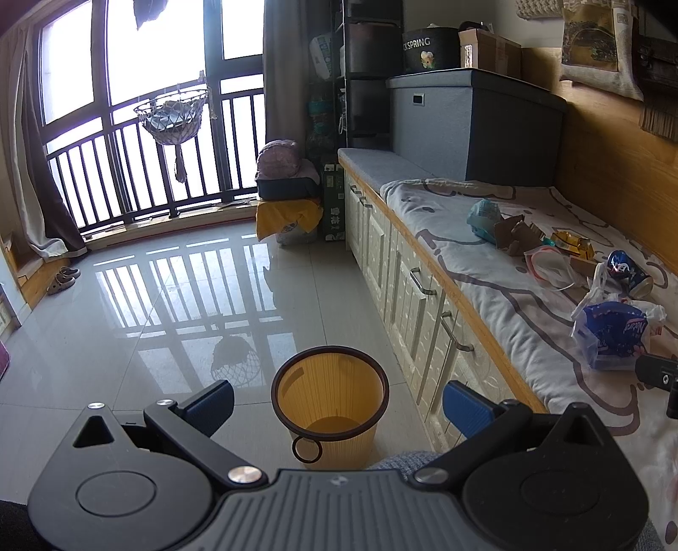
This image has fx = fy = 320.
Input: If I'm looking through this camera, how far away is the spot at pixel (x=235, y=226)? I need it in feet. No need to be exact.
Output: Approx. 7 feet
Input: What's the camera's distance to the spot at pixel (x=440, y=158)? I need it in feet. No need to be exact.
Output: Approx. 3 feet
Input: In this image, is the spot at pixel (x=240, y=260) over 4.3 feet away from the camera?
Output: Yep
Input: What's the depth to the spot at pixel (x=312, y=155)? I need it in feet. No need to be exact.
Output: Approx. 6 feet
